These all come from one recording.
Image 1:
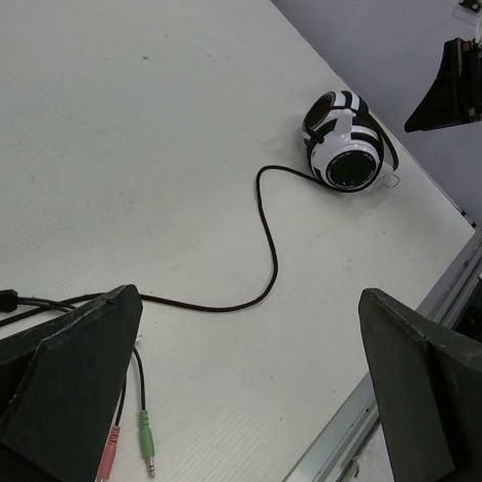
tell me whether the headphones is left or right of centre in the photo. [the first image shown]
right
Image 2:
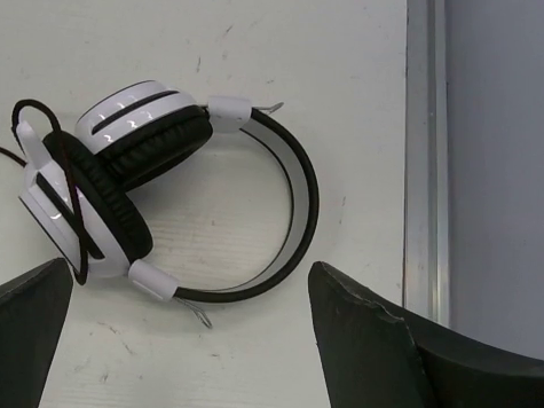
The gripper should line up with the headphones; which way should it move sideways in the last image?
left
